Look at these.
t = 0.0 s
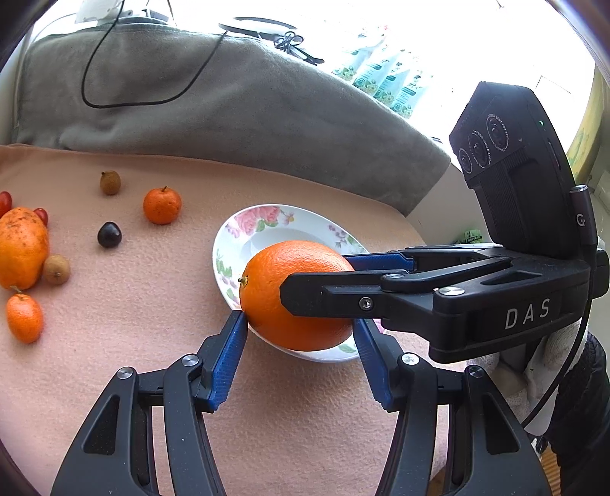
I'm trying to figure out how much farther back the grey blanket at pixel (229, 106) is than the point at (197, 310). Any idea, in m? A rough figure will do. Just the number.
0.07
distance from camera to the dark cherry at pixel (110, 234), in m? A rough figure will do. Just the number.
0.16
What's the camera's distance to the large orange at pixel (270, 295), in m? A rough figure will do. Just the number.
0.11
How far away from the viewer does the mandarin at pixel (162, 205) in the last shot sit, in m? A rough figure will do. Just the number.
0.19
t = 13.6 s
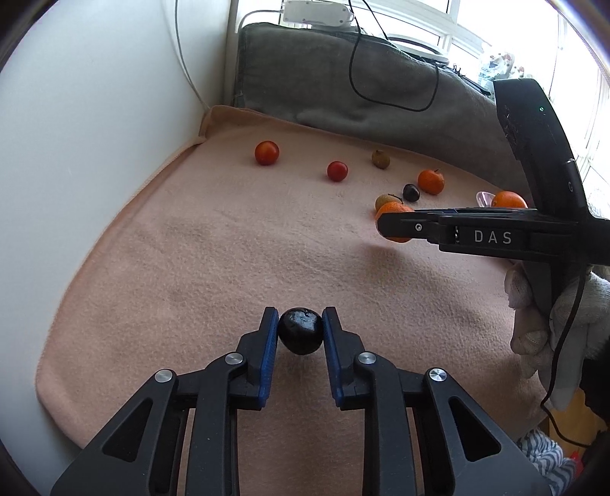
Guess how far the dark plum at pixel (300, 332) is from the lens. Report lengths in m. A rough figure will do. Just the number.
0.11
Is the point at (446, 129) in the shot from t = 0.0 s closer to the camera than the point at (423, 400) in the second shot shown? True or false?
False
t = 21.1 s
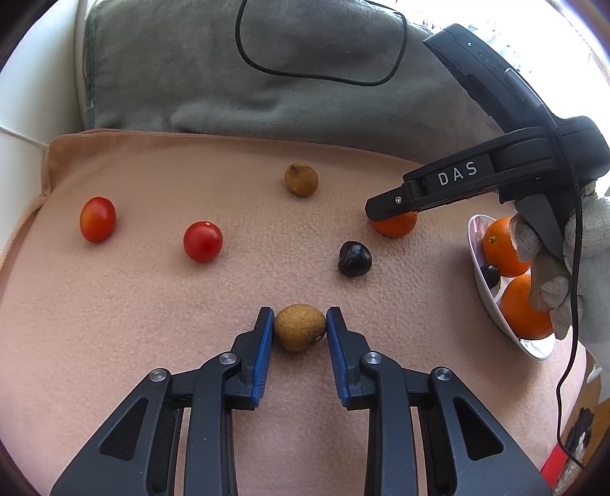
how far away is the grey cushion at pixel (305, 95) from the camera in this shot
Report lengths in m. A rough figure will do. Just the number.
0.19
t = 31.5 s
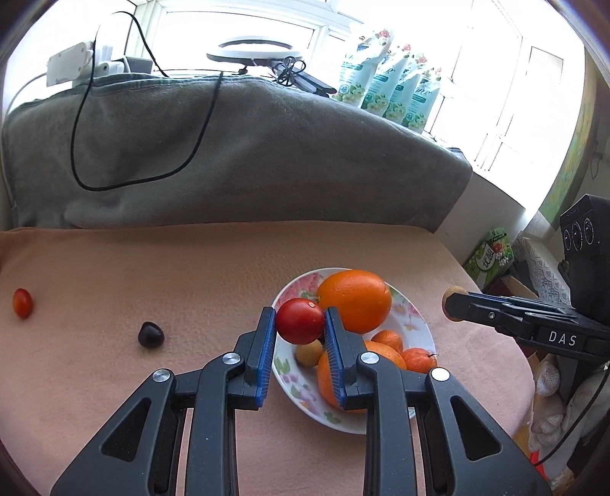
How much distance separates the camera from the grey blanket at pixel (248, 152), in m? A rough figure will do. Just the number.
0.23
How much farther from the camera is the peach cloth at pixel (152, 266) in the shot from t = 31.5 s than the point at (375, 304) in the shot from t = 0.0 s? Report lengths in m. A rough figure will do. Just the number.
0.15
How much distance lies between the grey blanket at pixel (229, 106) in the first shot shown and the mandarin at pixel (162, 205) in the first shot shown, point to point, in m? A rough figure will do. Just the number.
0.15
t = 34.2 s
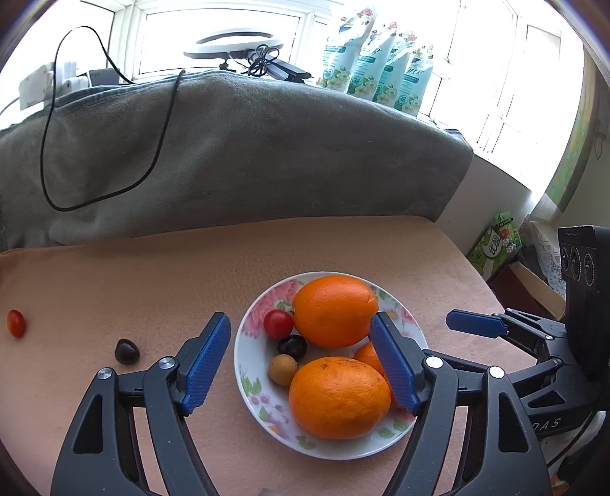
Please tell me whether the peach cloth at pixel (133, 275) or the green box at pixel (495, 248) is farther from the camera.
green box
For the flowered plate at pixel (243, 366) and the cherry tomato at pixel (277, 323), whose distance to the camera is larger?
cherry tomato
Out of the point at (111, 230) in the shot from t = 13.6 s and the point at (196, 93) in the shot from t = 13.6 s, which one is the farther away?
point at (196, 93) in the shot from t = 13.6 s
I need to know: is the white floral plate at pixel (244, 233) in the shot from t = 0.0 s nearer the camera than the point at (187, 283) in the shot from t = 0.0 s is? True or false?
False
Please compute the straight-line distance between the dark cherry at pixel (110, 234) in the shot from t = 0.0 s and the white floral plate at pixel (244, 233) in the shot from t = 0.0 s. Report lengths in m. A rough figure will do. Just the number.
0.13
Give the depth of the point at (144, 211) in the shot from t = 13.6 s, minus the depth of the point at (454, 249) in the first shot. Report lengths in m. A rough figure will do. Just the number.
0.07
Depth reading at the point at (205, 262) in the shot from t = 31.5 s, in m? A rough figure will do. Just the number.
0.25
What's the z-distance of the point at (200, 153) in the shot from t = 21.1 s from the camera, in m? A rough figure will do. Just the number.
0.20
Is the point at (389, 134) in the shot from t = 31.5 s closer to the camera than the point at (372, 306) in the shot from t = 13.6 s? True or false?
False
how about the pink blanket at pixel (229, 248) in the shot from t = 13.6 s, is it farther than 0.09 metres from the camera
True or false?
True
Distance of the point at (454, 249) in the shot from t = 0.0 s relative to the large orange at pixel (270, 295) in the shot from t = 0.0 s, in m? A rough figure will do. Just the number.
0.11
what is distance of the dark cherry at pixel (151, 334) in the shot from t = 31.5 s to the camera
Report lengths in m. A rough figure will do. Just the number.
0.16
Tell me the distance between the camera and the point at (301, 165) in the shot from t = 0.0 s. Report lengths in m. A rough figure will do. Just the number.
0.35
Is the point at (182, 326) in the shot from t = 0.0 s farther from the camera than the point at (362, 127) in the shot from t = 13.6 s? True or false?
False
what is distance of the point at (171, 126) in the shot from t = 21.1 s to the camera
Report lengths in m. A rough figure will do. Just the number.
0.20
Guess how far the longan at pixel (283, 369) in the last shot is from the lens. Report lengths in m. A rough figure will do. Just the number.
0.16
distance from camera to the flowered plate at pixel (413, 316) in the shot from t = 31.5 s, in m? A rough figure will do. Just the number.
0.24
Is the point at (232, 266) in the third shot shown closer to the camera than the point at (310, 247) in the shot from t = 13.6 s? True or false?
True
